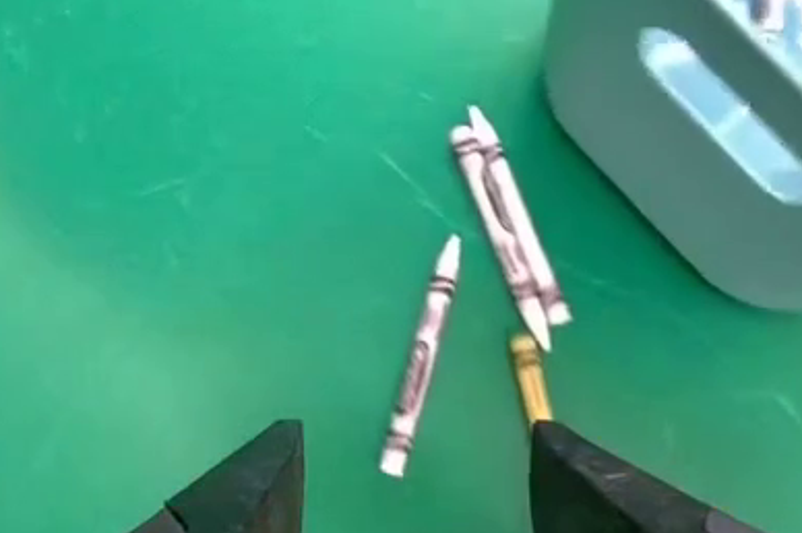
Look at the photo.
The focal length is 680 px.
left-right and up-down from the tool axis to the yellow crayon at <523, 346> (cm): right: 5 / down: 3
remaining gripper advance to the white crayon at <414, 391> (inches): 5
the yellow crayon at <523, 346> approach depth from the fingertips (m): 0.14
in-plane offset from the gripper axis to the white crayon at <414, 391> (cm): right: 1 / down: 5
